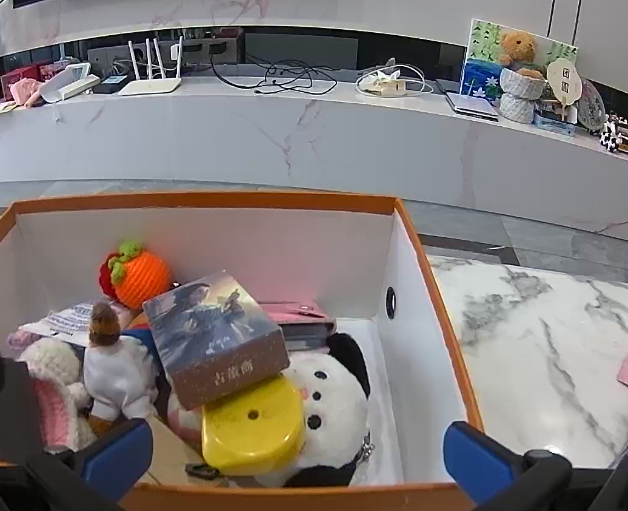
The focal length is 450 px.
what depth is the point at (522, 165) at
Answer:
Approx. 131 centimetres.
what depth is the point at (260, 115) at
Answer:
Approx. 131 centimetres.
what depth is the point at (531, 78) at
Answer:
Approx. 122 centimetres.
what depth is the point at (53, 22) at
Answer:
Approx. 137 centimetres.
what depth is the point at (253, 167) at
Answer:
Approx. 142 centimetres.
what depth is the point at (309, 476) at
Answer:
Approx. 21 centimetres.
